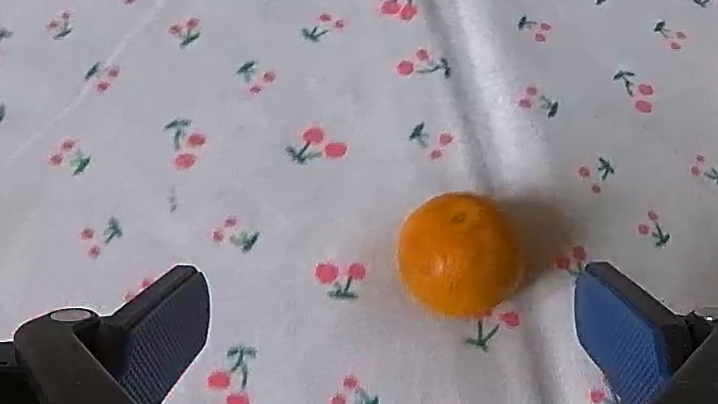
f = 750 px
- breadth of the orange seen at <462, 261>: 32 millimetres
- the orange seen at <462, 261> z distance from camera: 184 millimetres
